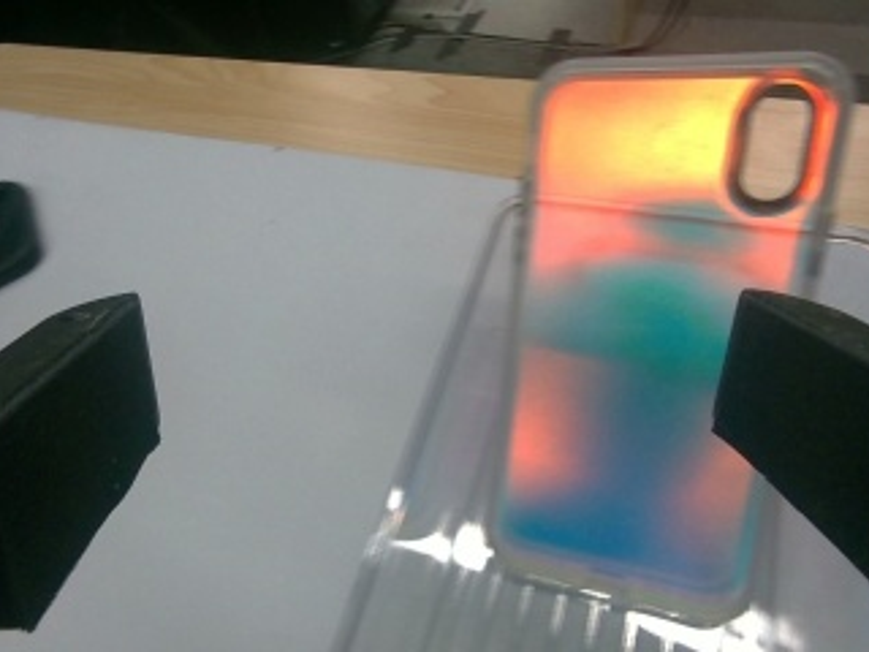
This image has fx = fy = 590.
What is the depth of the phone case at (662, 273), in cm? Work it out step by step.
True span: about 15.2 cm
Opposite edges: (604, 600), (701, 57)
Apparent span = sqrt((701 - 604)^2 + (600 - 57)^2) = 552 px
Depth = focal length * true span / apparent span = 590 * 15.2 / 552 = 16.2 cm
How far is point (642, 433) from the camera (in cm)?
16.5
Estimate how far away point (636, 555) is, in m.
0.172
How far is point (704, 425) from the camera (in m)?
0.160
